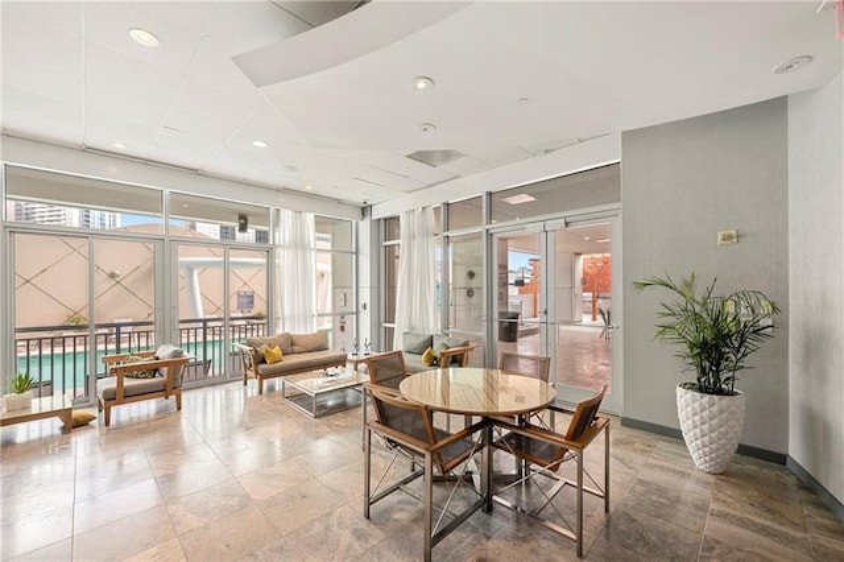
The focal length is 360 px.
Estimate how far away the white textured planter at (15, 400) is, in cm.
361.6
